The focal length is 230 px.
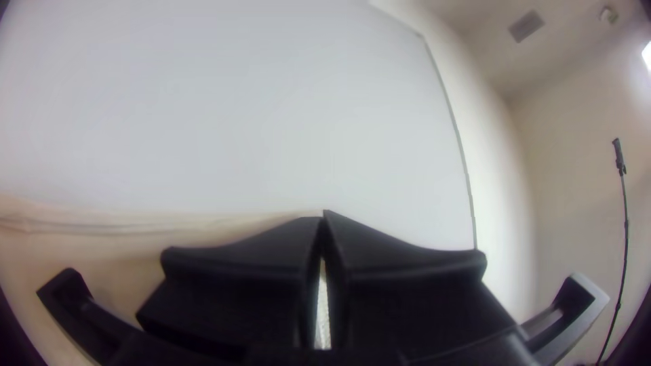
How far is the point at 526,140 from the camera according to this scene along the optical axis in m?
0.82

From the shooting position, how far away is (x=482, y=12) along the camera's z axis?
69.6 cm
